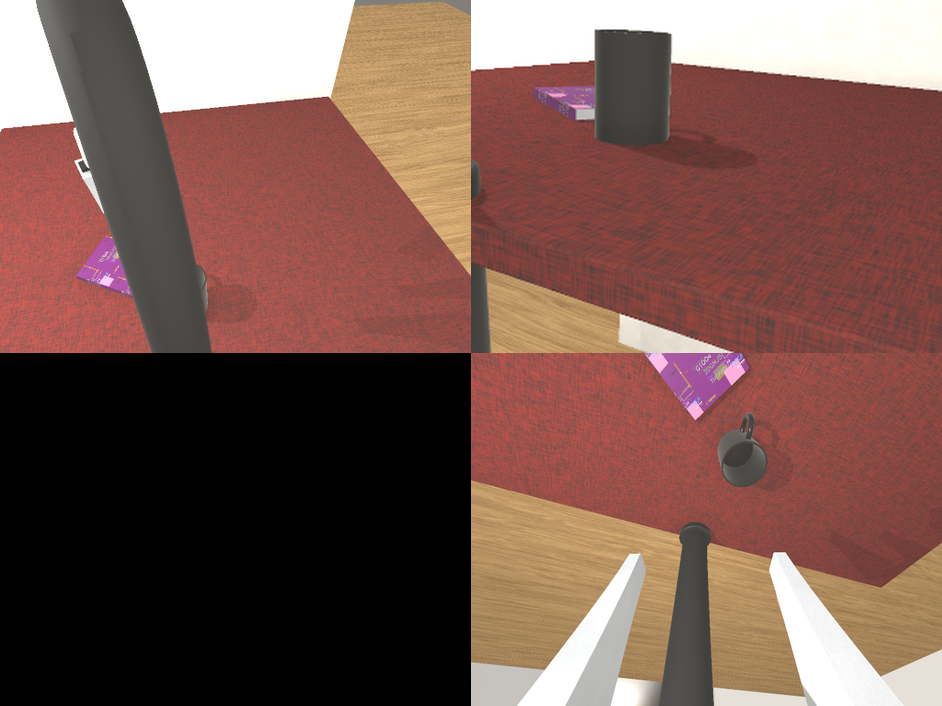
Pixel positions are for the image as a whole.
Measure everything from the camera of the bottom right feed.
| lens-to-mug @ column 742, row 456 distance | 0.44 m |
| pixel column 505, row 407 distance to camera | 0.38 m |
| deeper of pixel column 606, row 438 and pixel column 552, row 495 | pixel column 552, row 495 |
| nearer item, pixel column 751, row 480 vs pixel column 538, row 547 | pixel column 751, row 480 |
